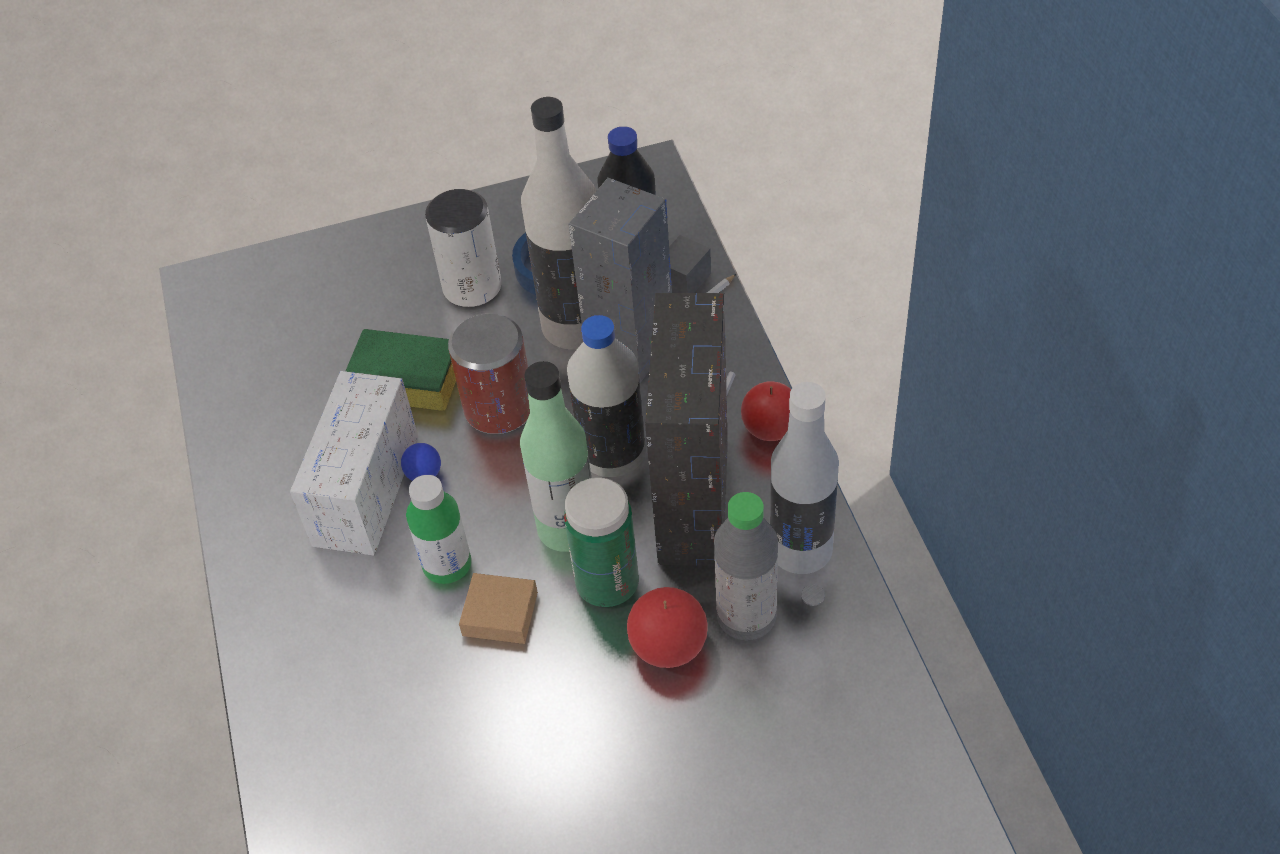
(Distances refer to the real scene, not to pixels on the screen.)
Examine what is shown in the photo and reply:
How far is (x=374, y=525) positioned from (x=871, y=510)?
1.22 metres

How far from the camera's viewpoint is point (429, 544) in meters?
1.43

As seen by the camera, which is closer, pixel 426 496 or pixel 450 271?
pixel 426 496

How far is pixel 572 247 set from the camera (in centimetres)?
150.6

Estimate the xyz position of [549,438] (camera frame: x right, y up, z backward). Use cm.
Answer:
(-8.0, -1.0, -136.8)

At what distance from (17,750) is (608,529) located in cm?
141.4

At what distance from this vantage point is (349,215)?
3.03 metres

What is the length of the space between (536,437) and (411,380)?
266mm

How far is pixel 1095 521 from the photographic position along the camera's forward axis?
180.4cm

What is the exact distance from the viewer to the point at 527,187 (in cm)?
151.1

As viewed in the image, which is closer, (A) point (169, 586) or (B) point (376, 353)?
(B) point (376, 353)

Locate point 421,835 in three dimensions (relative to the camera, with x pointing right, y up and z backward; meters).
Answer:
(-0.187, -0.350, -1.322)

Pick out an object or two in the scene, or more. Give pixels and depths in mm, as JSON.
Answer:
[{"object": "box", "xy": [622, 262], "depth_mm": 1480}]

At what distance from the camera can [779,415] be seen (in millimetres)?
1520

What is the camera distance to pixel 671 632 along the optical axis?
4.461 feet

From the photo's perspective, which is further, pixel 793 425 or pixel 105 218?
pixel 105 218

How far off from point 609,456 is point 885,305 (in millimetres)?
1392

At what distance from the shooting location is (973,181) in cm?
188.5
